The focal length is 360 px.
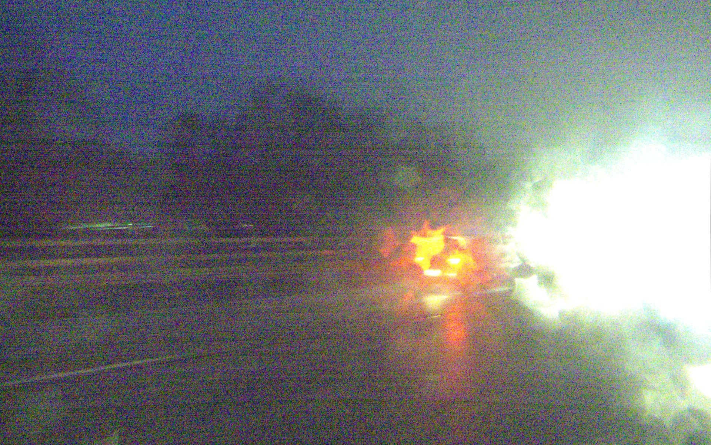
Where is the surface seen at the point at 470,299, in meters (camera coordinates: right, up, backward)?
(2.37, -1.51, -7.73)

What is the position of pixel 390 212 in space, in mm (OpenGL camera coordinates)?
(3894, 1490, -44524)

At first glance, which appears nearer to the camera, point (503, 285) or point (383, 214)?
point (503, 285)

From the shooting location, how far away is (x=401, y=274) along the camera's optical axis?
838 centimetres

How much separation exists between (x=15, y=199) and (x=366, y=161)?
34.1 metres

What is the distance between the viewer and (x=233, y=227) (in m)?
44.5

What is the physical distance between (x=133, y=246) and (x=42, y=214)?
2598 centimetres

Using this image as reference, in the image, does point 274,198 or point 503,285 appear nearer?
point 503,285

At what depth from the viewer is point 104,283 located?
8.24 metres

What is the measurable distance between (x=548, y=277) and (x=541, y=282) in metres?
1.62

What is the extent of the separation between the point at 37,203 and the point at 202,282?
2581 centimetres

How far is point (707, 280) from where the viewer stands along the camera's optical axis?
33.3 ft

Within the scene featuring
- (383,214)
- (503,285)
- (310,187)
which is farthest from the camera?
(383,214)

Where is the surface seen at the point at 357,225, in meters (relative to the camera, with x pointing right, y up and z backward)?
(-0.06, -0.05, -43.13)

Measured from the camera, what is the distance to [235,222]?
44382 mm

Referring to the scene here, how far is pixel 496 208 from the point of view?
5462cm

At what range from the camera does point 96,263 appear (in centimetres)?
835

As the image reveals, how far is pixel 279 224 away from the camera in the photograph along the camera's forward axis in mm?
43058

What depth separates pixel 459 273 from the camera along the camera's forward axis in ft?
28.9

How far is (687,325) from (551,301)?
7.16 ft

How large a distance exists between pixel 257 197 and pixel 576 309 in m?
40.1

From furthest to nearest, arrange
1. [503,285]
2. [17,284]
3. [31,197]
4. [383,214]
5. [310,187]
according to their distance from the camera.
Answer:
[383,214] → [310,187] → [31,197] → [503,285] → [17,284]

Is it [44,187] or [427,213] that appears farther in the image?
[427,213]
